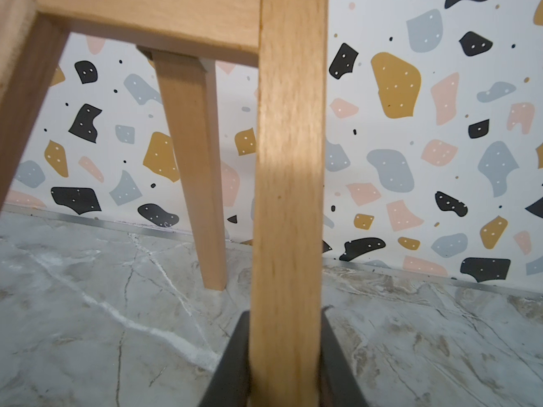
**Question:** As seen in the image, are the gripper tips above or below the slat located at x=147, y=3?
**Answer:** Below

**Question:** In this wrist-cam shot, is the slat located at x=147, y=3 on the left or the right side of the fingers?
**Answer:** Left

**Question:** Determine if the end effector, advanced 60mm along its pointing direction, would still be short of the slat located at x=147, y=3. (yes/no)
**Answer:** No

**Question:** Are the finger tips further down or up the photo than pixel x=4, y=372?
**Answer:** Up

